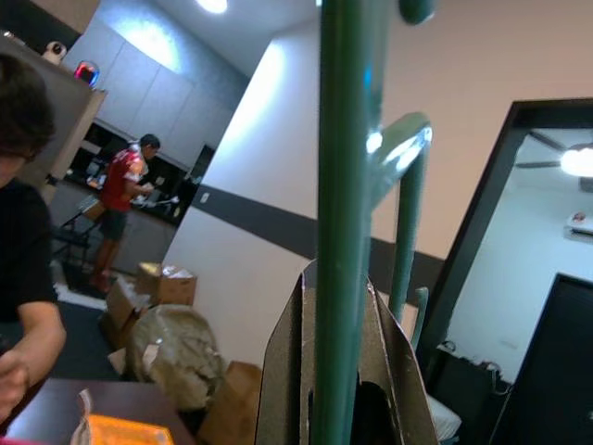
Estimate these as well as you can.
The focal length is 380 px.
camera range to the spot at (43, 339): 636 mm
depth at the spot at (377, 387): 67 mm
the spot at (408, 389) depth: 66 mm
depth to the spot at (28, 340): 620 mm
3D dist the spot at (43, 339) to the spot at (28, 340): 21 mm
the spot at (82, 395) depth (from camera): 528 mm
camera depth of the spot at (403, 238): 100 mm
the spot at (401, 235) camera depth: 100 mm
